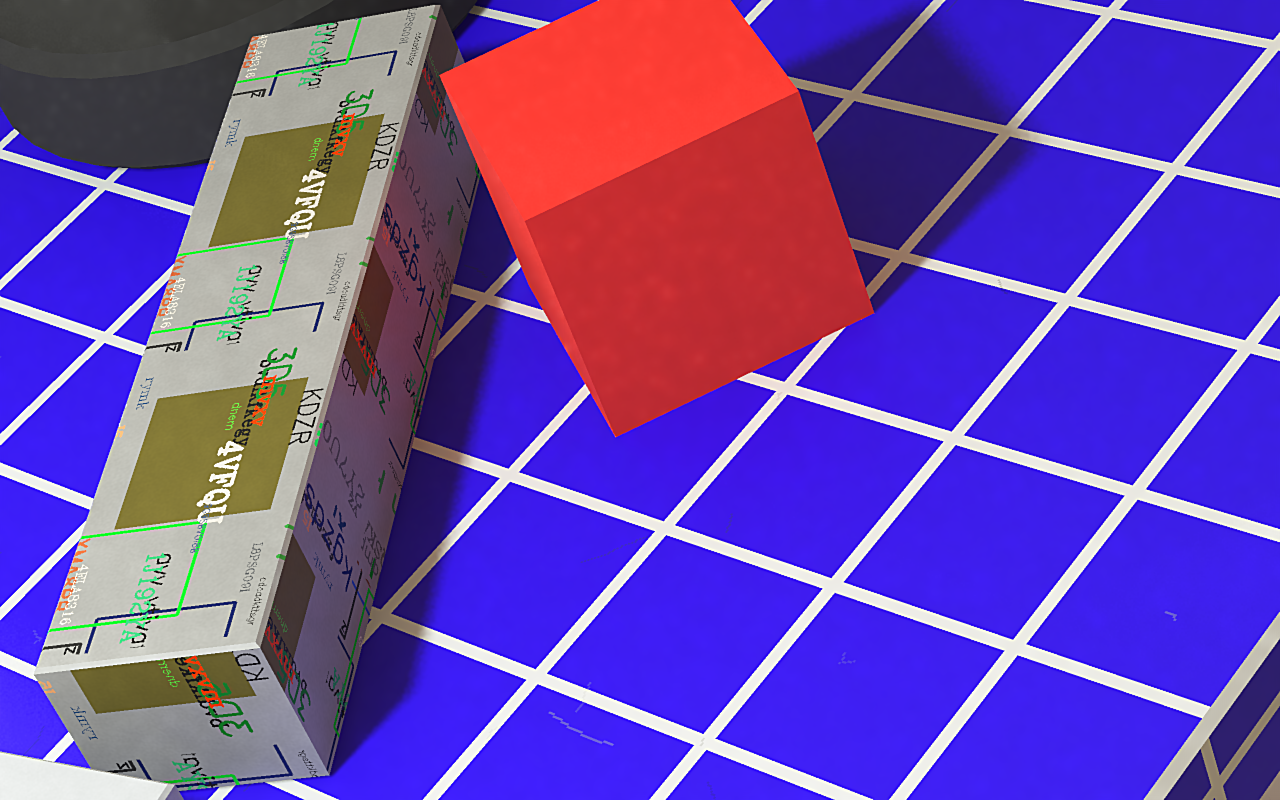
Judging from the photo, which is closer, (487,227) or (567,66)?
(567,66)

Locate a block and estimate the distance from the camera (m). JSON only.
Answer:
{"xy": [660, 198], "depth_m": 0.653}

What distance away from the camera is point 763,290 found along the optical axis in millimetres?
674

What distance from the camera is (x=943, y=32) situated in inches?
29.52

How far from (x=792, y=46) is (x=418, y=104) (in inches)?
3.55

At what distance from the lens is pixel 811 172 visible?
26.06 inches

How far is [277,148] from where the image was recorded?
72.7 cm

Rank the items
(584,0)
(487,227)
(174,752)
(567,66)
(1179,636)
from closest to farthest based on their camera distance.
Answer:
(1179,636) → (174,752) → (567,66) → (487,227) → (584,0)

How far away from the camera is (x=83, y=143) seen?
2.629 feet

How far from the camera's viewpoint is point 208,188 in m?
0.72

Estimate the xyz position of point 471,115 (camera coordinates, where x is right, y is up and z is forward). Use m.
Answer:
(-0.034, 0.057, 0.677)

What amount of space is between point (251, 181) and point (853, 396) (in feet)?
0.47

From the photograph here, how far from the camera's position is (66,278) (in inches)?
30.78

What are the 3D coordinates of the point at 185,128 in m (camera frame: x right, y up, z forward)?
(-0.106, 0.063, 0.788)

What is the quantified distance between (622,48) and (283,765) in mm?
158

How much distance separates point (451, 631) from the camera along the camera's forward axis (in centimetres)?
65.6

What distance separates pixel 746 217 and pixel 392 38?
120 mm

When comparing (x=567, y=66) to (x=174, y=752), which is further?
(x=567, y=66)
